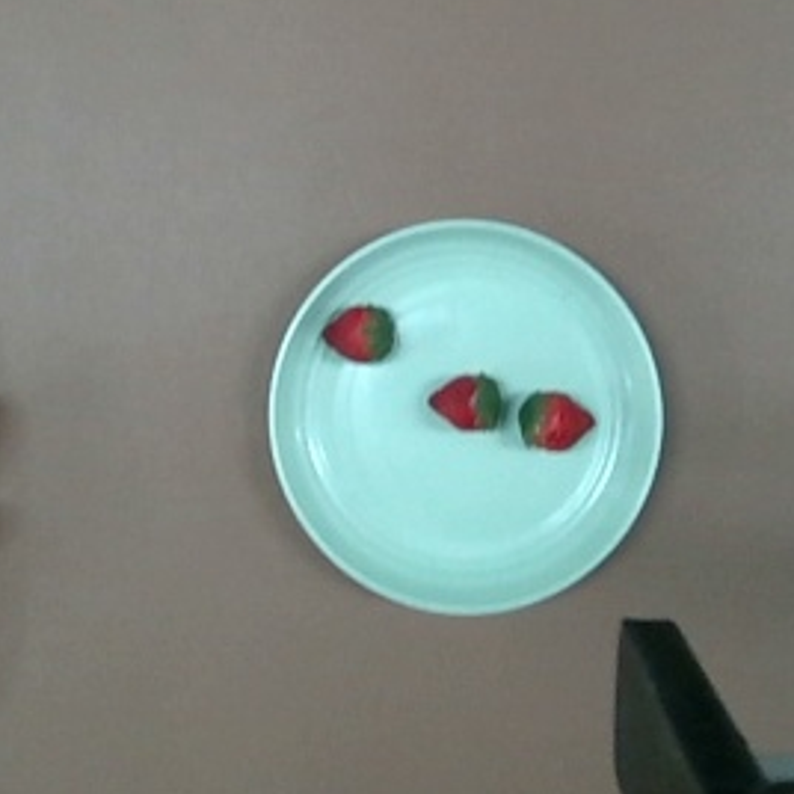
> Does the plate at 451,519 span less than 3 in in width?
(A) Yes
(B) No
(B)
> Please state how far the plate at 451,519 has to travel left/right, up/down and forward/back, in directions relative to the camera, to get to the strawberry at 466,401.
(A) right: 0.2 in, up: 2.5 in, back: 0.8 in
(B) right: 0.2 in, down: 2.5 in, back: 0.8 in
(A)
